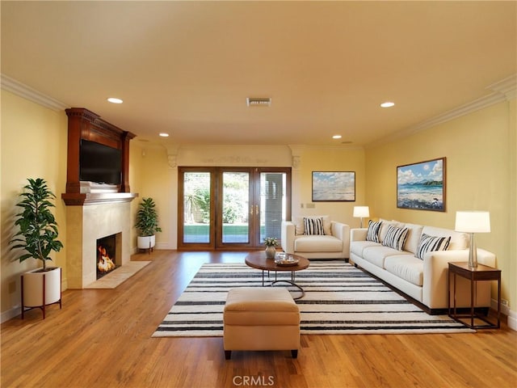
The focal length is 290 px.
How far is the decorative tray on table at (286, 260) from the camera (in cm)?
395.5
